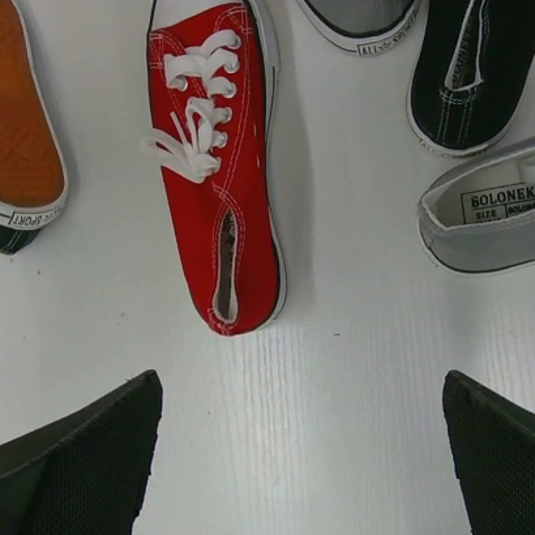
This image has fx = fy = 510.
Input: In a left-right flipped copy of this picture, which side would the red shoe at 213,54 be on relative to the black sneaker at 483,37, right or left?
Output: Right
Input: If the black sneaker at 483,37 is going to bump into the red shoe at 213,54 by moving sideways, it has to move which way in the picture, right or left?
Output: Left
